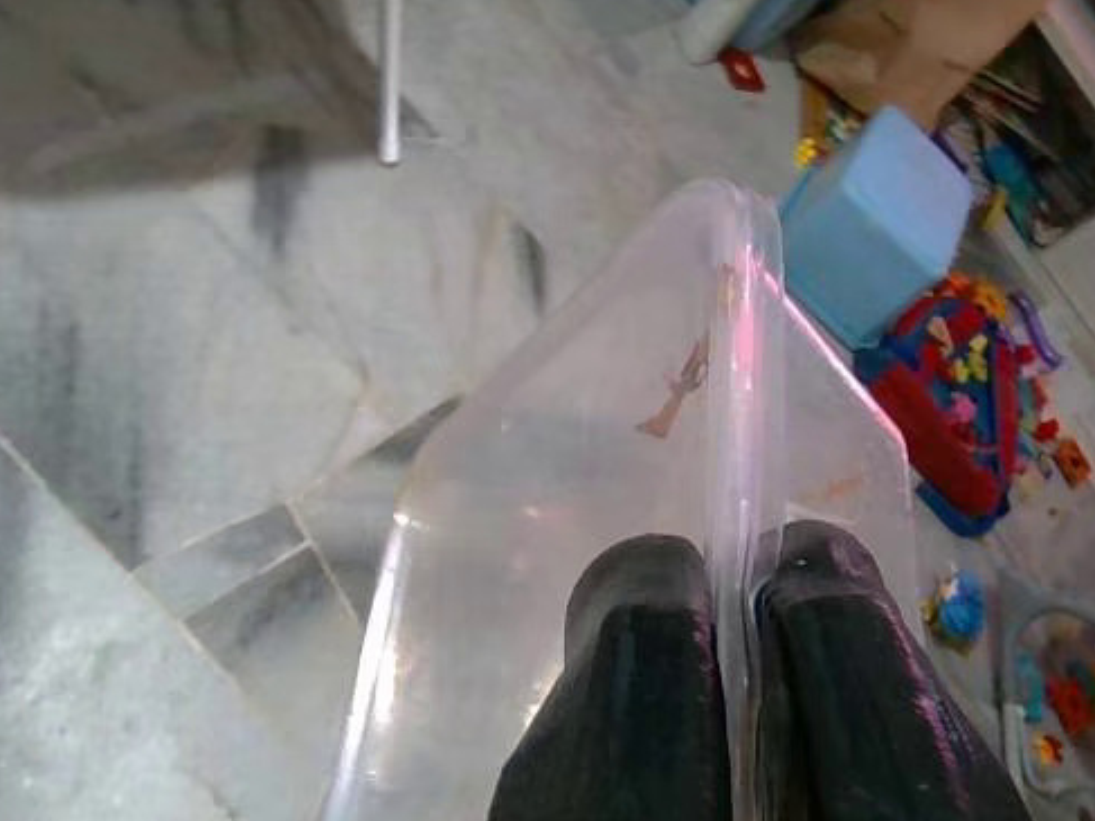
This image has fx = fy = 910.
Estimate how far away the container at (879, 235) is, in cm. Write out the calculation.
True size ≈ 22.1 cm
Edges: (813, 169), (929, 285)
Size in pixels = √((929 - 813)² + (285 - 169)²) = 164 px
Depth = focal length · true size / size in pixels = 910 · 22.1 / 164 = 122.6 cm
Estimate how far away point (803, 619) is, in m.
0.07
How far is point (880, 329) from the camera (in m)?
1.28
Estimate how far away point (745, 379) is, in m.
0.10
